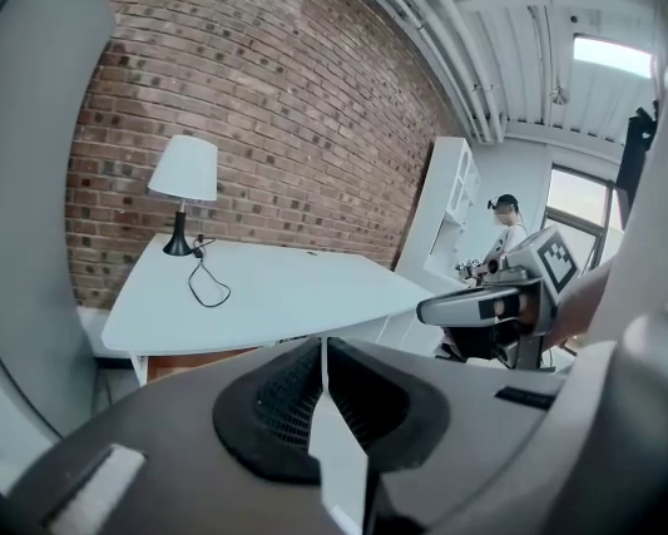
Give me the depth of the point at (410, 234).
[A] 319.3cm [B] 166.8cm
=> B
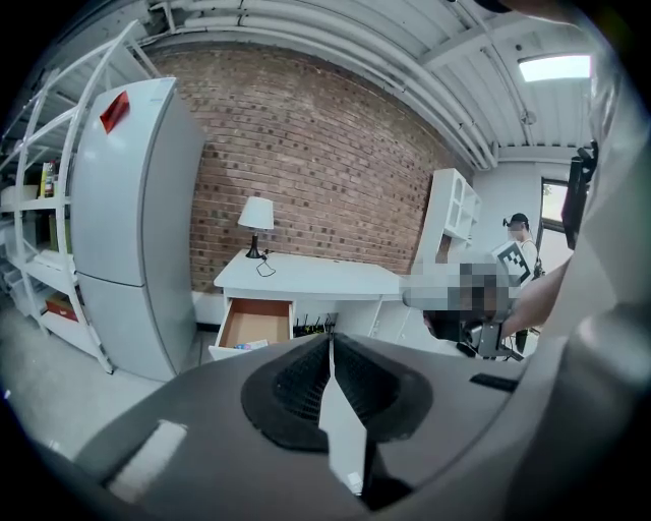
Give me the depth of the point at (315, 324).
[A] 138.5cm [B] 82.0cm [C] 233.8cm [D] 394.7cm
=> A
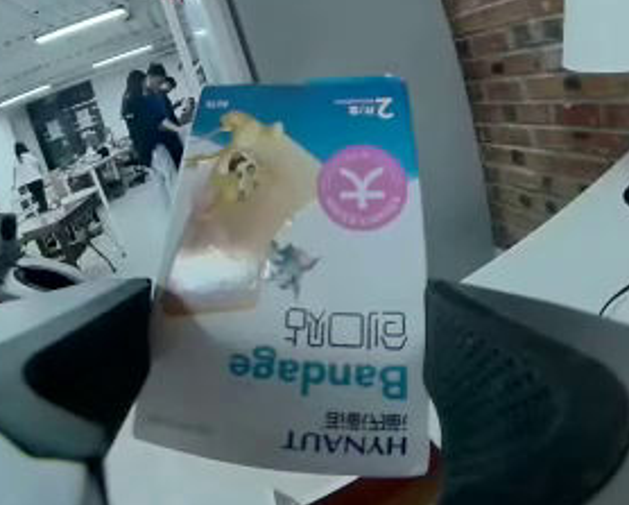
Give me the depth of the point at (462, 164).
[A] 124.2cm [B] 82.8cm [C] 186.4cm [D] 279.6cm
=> B
